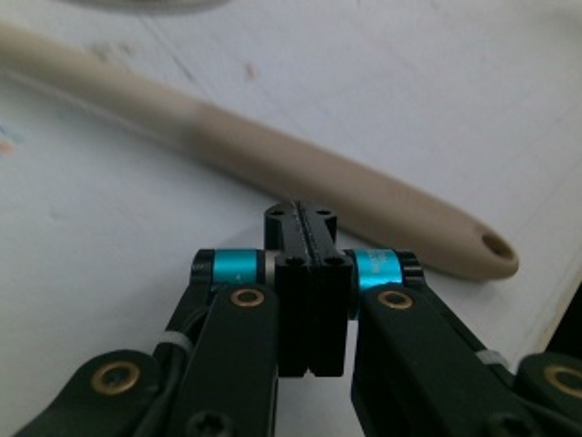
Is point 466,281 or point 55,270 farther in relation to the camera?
point 466,281

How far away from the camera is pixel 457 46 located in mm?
262

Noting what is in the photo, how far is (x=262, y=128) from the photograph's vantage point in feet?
0.406

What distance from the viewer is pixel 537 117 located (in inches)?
9.78

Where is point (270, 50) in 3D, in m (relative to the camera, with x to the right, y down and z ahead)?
(-0.010, -0.077, 0.181)

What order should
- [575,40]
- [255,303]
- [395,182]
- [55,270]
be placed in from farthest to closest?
[575,40] → [395,182] → [55,270] → [255,303]

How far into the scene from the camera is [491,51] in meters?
0.278

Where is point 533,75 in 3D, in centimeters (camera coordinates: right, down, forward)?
(16.5, -9.8, 28.3)

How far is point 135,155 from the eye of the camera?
121 mm

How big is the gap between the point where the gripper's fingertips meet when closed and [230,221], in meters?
0.022

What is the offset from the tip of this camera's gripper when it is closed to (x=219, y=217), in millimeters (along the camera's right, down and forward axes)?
(-23, -8, 8)

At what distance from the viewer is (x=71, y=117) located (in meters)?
0.119

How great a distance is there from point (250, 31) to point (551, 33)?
0.299 metres

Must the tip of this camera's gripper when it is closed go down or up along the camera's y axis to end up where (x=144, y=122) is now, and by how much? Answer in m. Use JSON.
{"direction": "up", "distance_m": 0.038}

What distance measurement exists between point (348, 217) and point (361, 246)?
14 millimetres

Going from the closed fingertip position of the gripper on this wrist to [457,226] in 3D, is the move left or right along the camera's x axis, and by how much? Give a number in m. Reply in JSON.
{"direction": "right", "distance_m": 0.054}

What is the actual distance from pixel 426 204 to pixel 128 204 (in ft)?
0.318

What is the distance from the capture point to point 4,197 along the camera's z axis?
3.88 inches

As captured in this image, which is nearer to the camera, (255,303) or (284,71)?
(255,303)

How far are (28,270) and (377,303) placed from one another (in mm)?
83

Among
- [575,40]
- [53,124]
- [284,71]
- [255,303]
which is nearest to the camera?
[255,303]

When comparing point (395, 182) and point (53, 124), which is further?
point (395, 182)

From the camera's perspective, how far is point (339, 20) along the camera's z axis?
0.725 feet

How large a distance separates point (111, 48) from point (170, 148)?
0.051m

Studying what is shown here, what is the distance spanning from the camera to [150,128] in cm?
12.2

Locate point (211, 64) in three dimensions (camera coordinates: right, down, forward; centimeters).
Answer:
(-3.3, -6.3, 16.0)

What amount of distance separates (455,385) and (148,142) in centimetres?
11.0
